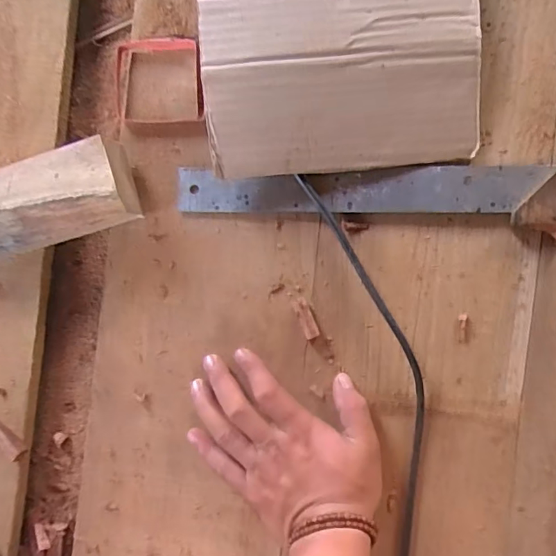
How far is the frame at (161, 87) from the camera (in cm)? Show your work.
Edges: (158, 37), (158, 125)
Physical size ~ 7.1 cm
Size in the image = 125 - 37 = 88 px
Focal length ~ 490 px
Depth = focal length * physical size / size in the image = 490 * 7.1 / 88 = 39.5 cm
